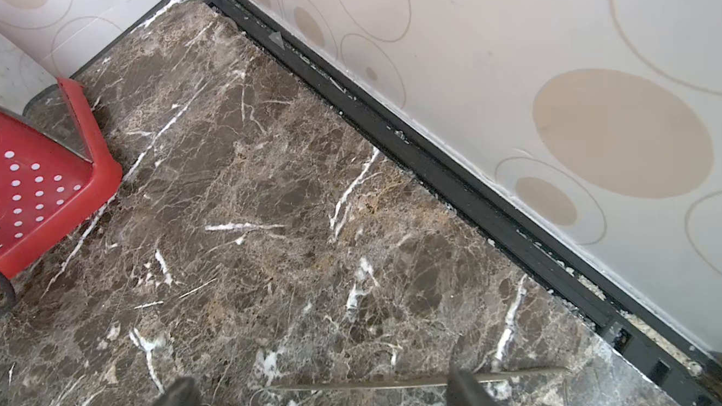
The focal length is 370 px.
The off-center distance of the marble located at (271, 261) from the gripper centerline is five centimetres to the left.
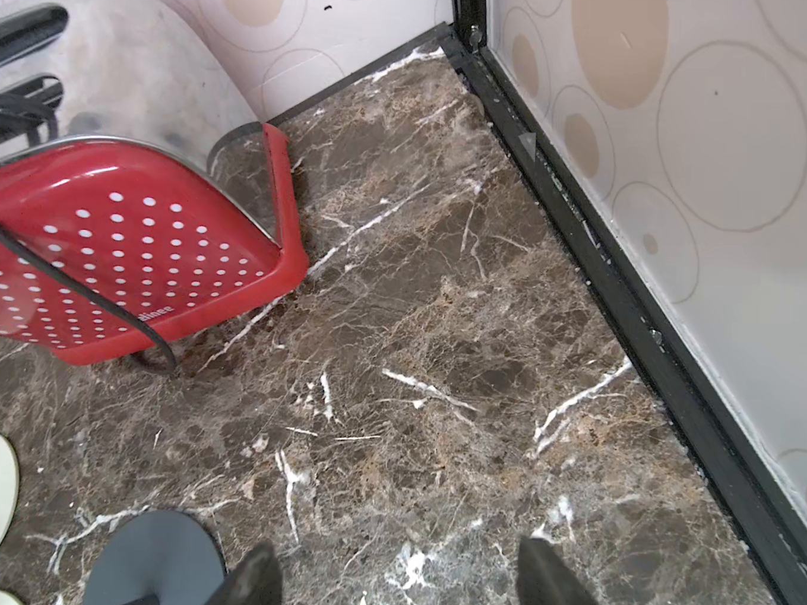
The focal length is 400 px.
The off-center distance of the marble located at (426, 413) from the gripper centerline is two centimetres to the right.
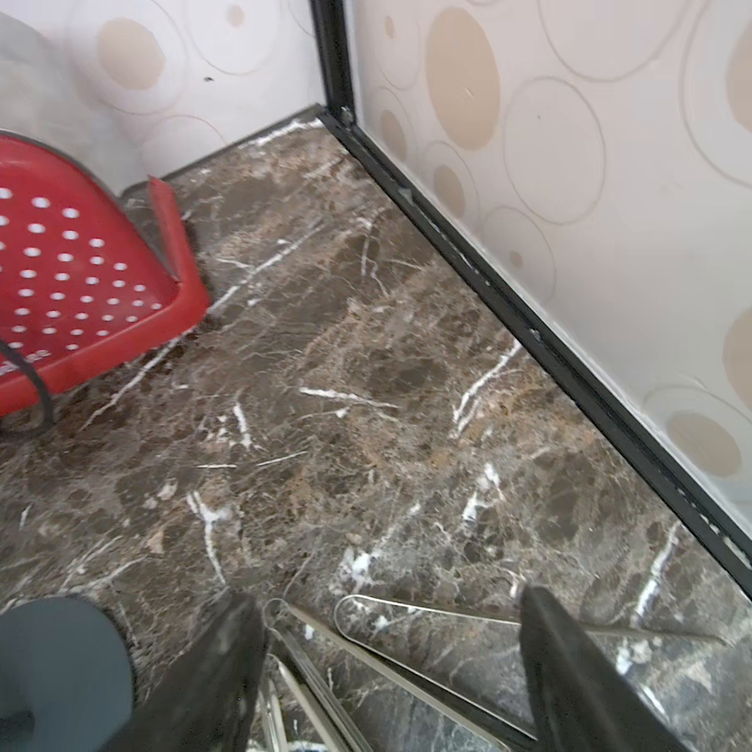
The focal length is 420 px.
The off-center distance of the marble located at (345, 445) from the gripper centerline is four centimetres to the left.
